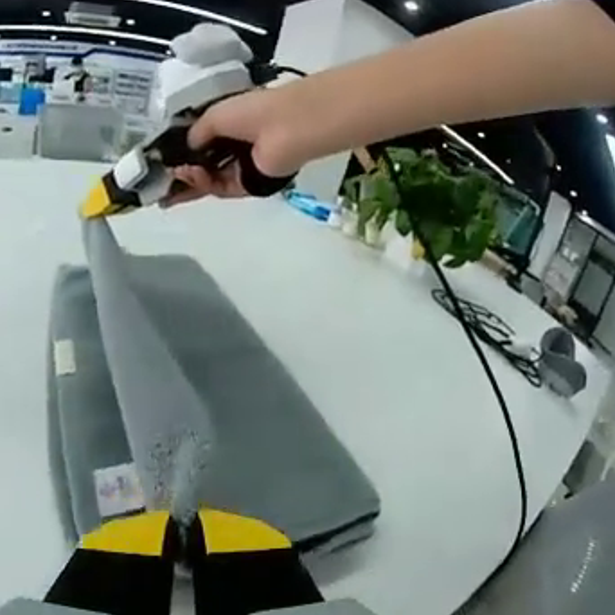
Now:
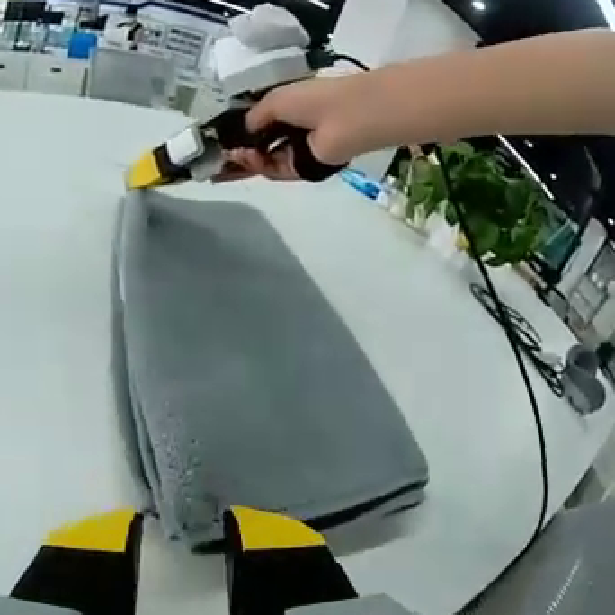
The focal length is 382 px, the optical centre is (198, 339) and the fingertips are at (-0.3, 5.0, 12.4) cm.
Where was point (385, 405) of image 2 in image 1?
[327, 441]
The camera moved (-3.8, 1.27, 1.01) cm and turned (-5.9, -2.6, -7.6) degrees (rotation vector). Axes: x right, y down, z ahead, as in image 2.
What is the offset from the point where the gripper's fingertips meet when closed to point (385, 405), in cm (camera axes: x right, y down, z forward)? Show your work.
Same point in image 1: (327, 441)
Lens distortion: too large to triangulate
Depth ≈ 24.9 cm
Right of the camera ≈ 13.5 cm
Down from the camera ≈ 4.7 cm
Offset = (right, down, depth) − fingertips = (13.5, 4.7, 24.9) − (-0.3, 5.0, 12.4) = (13.8, -0.3, 12.5) cm
Between the fingers? no
